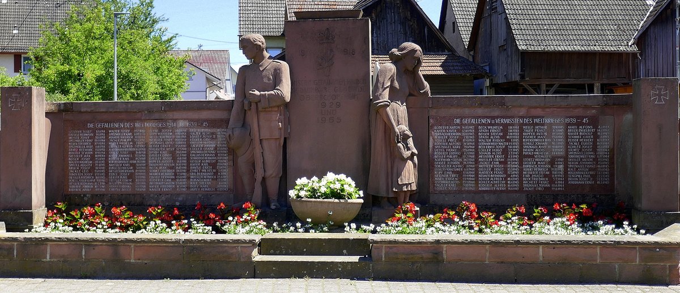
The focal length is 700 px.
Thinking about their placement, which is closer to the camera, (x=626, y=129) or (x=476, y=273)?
(x=476, y=273)

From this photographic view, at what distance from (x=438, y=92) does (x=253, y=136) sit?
2079 centimetres

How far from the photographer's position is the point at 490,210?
952cm

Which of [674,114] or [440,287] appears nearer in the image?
[440,287]

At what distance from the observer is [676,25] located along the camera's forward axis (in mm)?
23547

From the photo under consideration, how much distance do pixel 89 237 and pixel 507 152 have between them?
18.1 ft

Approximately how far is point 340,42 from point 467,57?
2679cm

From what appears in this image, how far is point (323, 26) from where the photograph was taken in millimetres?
9508

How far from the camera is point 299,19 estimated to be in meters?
9.67

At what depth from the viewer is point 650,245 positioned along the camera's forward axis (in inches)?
285

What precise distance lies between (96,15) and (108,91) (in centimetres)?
399

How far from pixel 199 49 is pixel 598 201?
6373 centimetres

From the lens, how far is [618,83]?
26688mm

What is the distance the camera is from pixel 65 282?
24.4ft

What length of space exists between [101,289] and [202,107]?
131 inches

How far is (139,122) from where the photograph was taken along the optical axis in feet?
32.4

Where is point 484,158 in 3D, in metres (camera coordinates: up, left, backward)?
(-0.17, -2.00, -9.65)

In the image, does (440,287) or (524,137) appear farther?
(524,137)

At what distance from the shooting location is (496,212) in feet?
31.3

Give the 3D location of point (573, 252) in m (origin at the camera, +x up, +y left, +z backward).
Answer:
(-1.11, -2.46, -7.32)

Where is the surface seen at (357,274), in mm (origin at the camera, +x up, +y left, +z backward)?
(-1381, -187, -7531)
